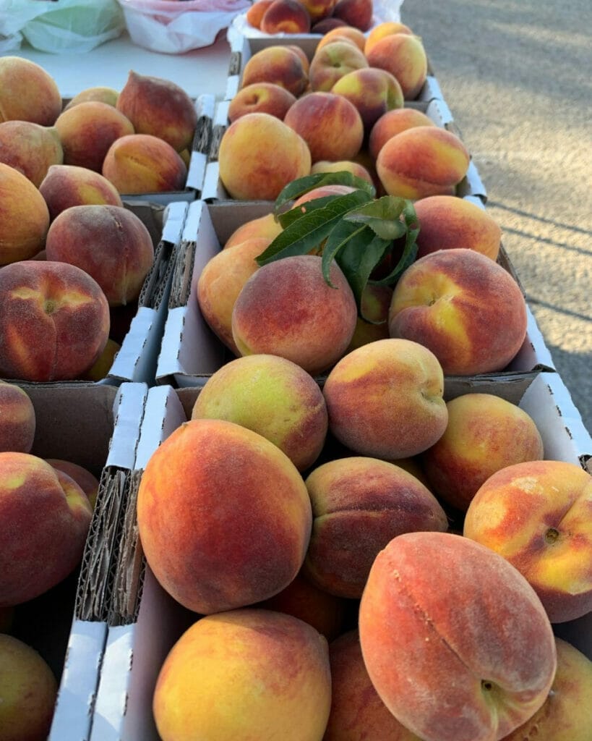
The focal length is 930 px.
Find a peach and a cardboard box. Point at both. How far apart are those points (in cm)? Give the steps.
Peach: pixel (225, 524), depth ≈ 36.7 cm
Cardboard box: pixel (209, 352), depth ≈ 56.3 cm
Difference across the image ≈ 7.6 cm
Depth difference = 56.3 - 36.7 = 19.6 cm
Total distance = √(difference across the image² + depth difference²) = √(7.6² + 19.6²) = 21.0 cm
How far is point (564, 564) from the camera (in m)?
0.377
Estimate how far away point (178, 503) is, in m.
0.370
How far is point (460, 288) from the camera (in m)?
0.485
